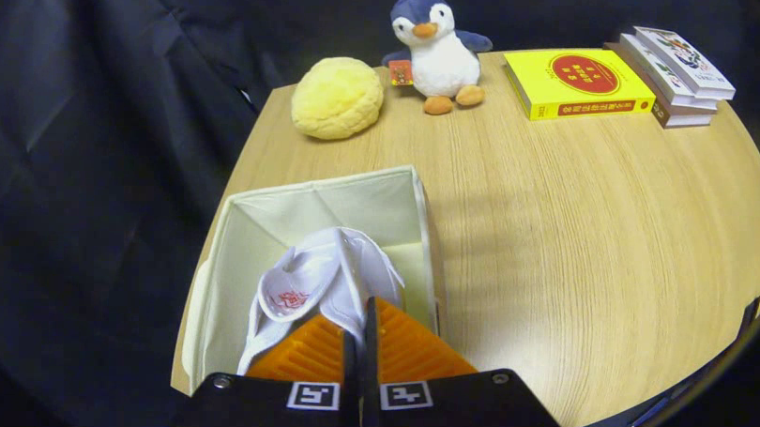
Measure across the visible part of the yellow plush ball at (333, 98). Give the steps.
True size ≈ 14.6 cm
Edge pixels: (292, 98), (382, 98)
Size in the image = 382 - 292 = 90 px
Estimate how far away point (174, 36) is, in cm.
68.4
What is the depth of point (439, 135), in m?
0.470
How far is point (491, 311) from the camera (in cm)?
28.3
